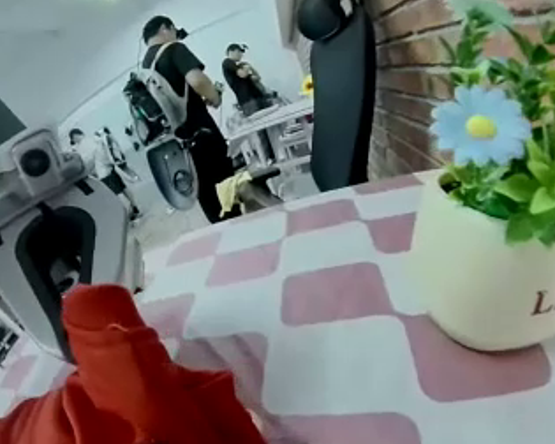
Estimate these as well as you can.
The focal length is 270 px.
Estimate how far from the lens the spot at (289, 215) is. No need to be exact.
About 35 centimetres.
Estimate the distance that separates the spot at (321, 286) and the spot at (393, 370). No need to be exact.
About 9 centimetres.
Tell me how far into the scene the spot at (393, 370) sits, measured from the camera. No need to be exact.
About 13 centimetres.
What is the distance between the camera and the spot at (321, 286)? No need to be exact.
About 21 centimetres.
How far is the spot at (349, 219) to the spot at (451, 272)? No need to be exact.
About 17 centimetres.
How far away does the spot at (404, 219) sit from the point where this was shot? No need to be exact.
About 27 centimetres.
